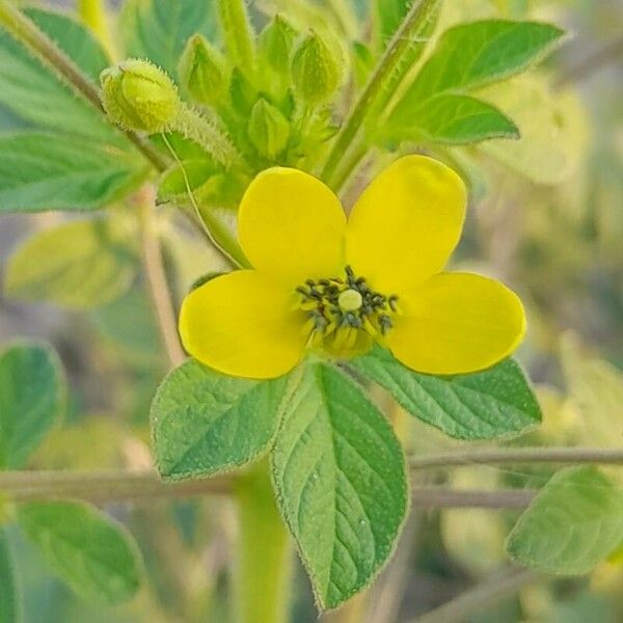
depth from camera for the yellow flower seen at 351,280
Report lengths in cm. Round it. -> 12
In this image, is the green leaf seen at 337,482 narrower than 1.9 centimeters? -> Yes
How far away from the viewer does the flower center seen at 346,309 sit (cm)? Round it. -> 12
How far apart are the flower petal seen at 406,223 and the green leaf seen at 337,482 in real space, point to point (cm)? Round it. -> 2
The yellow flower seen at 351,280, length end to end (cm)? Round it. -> 2
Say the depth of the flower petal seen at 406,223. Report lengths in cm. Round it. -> 11
